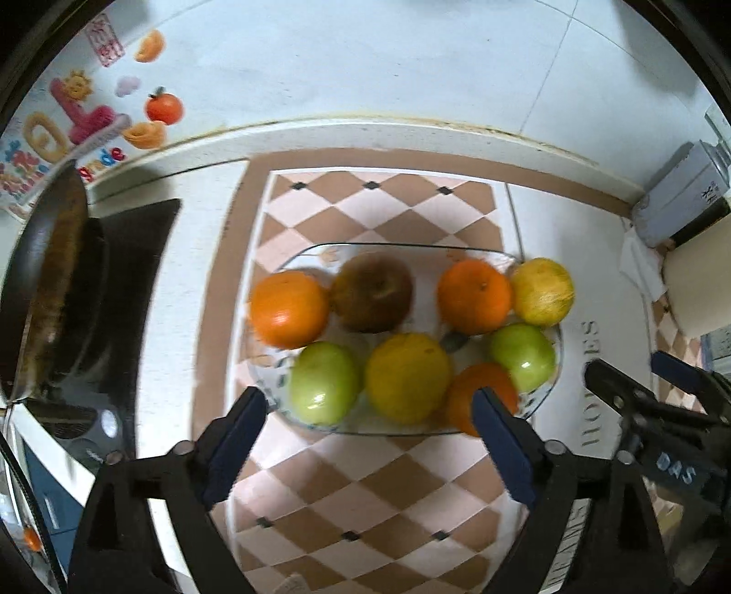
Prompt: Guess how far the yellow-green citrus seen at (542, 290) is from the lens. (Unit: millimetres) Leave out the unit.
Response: 182

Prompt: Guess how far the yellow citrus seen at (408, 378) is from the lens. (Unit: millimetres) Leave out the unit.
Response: 173

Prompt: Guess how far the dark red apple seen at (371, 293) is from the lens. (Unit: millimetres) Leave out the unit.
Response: 190

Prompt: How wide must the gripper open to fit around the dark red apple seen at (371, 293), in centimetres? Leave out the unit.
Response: 6.0

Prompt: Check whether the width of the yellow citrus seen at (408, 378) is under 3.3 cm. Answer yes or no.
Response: no

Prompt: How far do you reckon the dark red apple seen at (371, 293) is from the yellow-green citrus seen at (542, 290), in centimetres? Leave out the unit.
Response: 12.9

